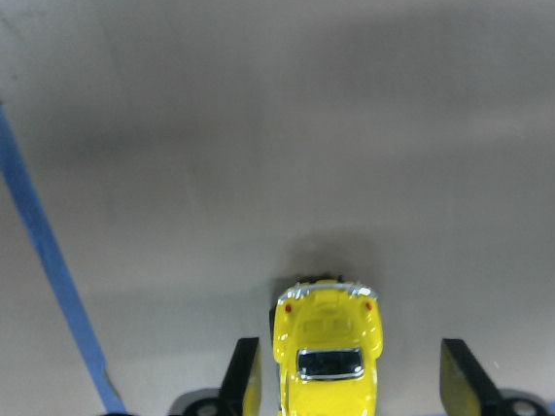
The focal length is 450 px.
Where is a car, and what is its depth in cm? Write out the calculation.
Location: (325, 320)
Endpoints: (273, 355), (379, 355)
Apparent size = 379 - 273 = 106 px
Physical size: about 4.4 cm
Distance from the camera = focal length * physical size / apparent size = 450 * 4.4 / 106 = 18.7 cm
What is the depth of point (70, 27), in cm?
16.3
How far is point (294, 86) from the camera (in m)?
0.176
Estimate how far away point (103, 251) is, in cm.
20.1
